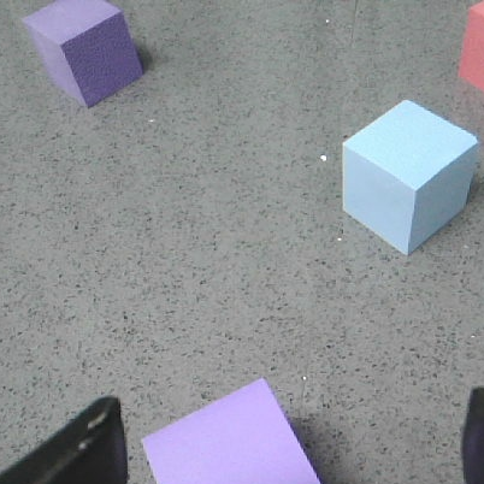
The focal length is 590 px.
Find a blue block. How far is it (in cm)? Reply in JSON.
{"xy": [411, 161], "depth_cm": 35.5}
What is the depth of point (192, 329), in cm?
36.7
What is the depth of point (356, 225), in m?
0.408
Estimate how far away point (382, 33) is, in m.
0.539
